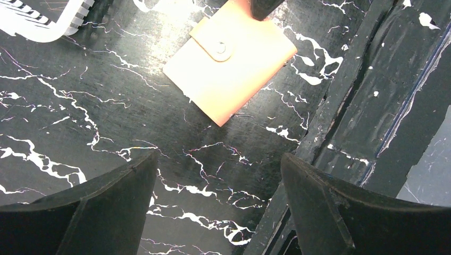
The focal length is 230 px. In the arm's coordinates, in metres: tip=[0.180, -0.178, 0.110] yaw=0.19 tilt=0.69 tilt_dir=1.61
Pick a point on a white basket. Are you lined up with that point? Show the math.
White basket: at (24, 22)
Spot straight below the gripper: (207, 128)
Error right in the image ≈ -0.138 m
Error up in the image ≈ 0.091 m
Image right, in the arm's axes = (cos(yaw), sin(yaw)) = (cos(0.19), sin(0.19)) = (0.982, 0.189)
Image up, in the arm's axes = (-sin(yaw), cos(yaw)) = (-0.189, 0.982)
Move = error right · image right + error up · image up = -0.138 · (0.982, 0.189) + 0.091 · (-0.189, 0.982) = (-0.153, 0.063) m
Goal = tip + move = (0.180, -0.178) + (-0.153, 0.063) = (0.027, -0.115) m
Distance to move = √((-0.153)² + 0.063²) = 0.165 m
Lined up (within 0.02 m)? 0.165 ≥ 0.02, so no
